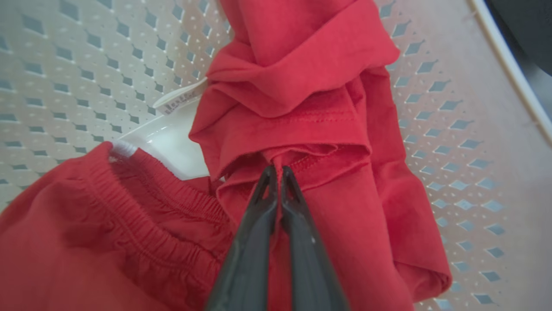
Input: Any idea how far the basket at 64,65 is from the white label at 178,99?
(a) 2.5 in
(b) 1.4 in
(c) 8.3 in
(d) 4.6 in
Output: (a) 2.5 in
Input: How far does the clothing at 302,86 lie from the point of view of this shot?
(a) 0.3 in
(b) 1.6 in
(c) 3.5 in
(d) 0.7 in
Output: (c) 3.5 in
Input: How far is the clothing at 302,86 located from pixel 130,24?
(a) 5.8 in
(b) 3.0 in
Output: (b) 3.0 in
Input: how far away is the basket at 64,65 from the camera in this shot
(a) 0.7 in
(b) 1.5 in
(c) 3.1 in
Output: (c) 3.1 in
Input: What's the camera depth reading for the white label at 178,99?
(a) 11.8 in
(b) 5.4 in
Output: (b) 5.4 in
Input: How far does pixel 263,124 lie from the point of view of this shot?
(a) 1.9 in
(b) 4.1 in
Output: (b) 4.1 in
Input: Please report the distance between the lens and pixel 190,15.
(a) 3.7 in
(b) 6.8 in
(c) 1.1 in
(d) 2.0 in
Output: (a) 3.7 in
